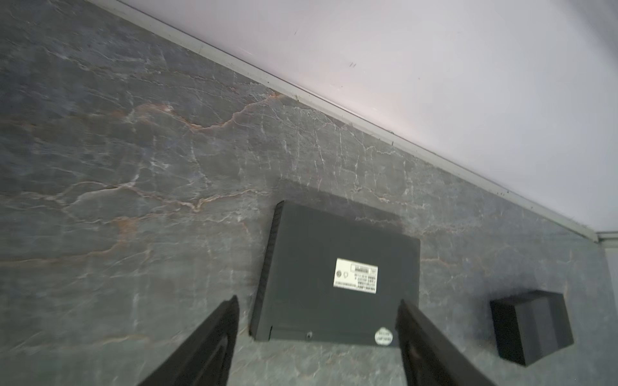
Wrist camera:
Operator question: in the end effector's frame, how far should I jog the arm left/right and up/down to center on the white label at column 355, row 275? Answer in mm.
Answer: Right by 41 mm, down by 71 mm.
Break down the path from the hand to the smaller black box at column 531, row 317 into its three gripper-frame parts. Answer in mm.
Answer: Right by 291 mm, down by 182 mm, forward by 122 mm.
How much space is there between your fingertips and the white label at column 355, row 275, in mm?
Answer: Approximately 120 mm.
